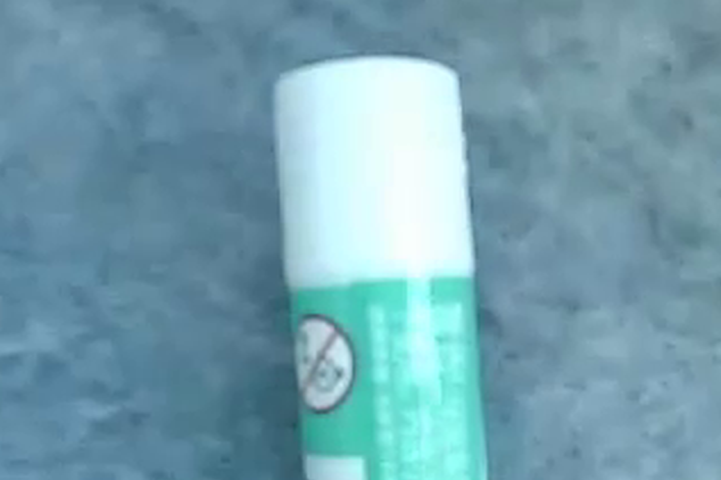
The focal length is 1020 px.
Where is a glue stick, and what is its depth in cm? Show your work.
Location: (371, 146)
Edges: (306, 469), (483, 454)
Apparent size = √((483 - 306)² + (469 - 454)²) = 178 px
Real size ≈ 1.9 cm
Distance from the camera = focal length × real size / apparent size = 1020 × 1.9 / 178 = 10.9 cm
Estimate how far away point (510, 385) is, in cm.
12.9
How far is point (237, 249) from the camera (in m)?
0.129
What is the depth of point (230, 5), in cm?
12.9
